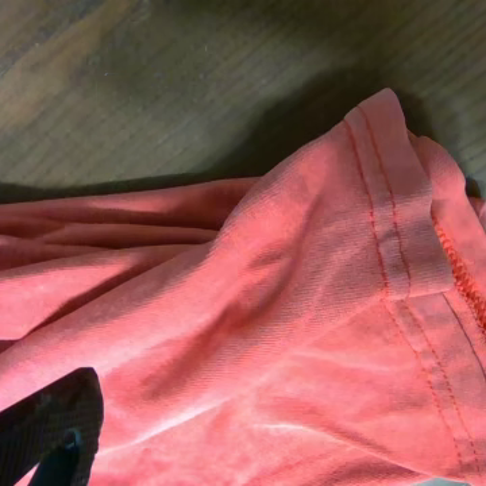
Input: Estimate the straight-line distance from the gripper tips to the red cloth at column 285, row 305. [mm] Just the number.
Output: 42
